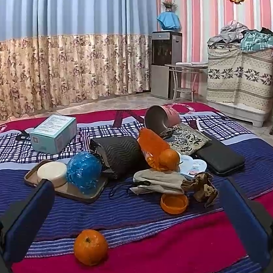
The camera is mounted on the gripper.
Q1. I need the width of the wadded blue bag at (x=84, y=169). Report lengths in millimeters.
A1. roughly 56 millimeters

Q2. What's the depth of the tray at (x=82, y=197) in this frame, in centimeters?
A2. The camera is 28.6 centimeters from the tray at (x=82, y=197).

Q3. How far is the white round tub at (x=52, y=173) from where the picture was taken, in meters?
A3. 0.322 meters from the camera.

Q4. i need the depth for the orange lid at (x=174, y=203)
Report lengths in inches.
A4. The camera is 10.9 inches from the orange lid at (x=174, y=203).

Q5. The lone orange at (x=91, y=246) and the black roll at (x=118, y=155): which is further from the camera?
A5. The black roll is the farther one.

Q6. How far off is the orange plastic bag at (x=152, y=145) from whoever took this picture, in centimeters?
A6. 37.8 centimeters or so.

